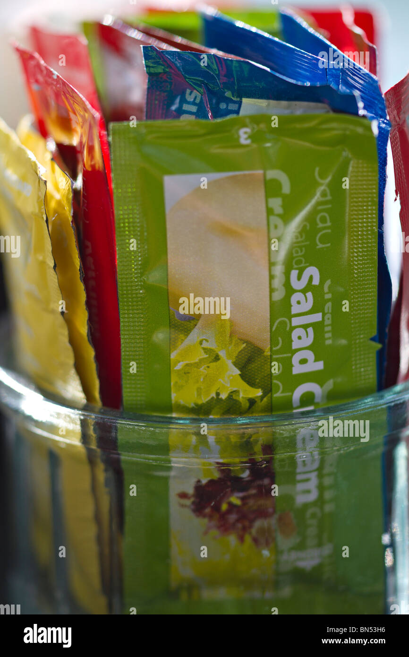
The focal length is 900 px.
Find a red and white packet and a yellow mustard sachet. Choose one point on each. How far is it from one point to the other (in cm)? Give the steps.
Red and white packet: pixel (91, 213), depth ≈ 16.8 cm
Yellow mustard sachet: pixel (65, 258), depth ≈ 17.3 cm
Gap across the image ≈ 1.0 cm
Depth gap = 17.3 - 16.8 = 0.5 cm
Total distance = √(gap across the image² + depth gap²) = √(1.0² + 0.5²) = 1.1 cm
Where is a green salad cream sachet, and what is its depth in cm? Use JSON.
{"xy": [249, 350], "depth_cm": 16.6}
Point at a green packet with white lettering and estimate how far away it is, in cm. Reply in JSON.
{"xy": [247, 264], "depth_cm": 16.1}
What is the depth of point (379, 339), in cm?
17.5
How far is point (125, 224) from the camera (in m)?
0.161
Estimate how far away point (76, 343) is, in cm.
17.9
